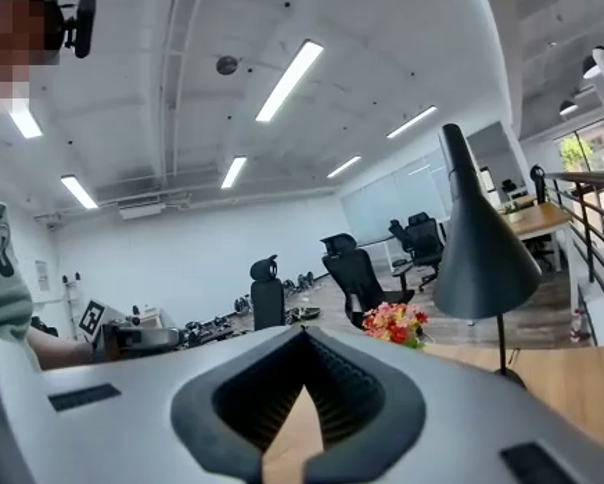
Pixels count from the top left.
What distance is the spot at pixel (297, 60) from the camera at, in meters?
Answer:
It's 1.561 meters away.
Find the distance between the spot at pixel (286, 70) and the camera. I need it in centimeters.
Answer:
Estimated at 166.8 centimeters.
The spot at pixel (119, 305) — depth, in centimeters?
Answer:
I'd say 367.5 centimeters.
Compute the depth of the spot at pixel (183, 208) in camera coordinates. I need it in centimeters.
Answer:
It's 453.2 centimeters away.
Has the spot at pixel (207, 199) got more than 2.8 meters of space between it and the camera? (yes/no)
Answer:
yes
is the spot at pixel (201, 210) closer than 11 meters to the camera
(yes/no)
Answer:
yes
